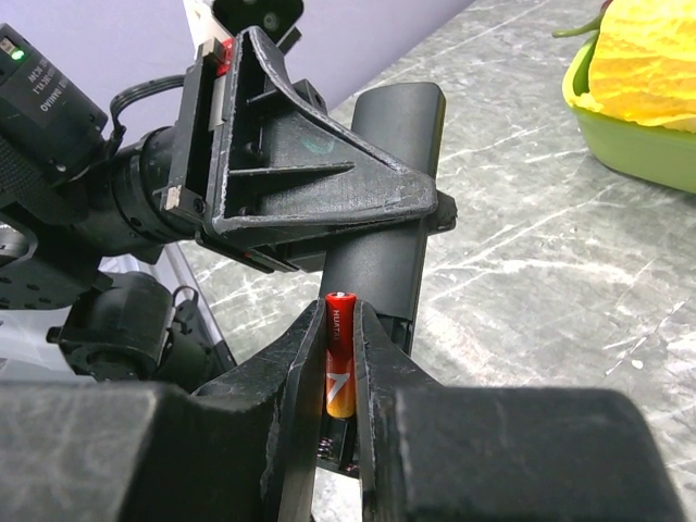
Operator: So how far away from us is the spot at [32, 111] in this picture? (Unit: centimeters)
Robot: Somewhere near 17.9 centimetres.
Operator: Estimate the camera's range to the spot at [616, 149]. (Unit: centimeters)
Robot: Looks like 36.2 centimetres.
Operator: Tell me the distance between the camera and the spot at [187, 447]. (Unit: centimeters)
Robot: It's roughly 3.9 centimetres from the lens.
Operator: If I'm looking through this camera, how far away is the spot at [389, 20]? (Unit: centimeters)
Robot: Roughly 66.2 centimetres from the viewpoint.
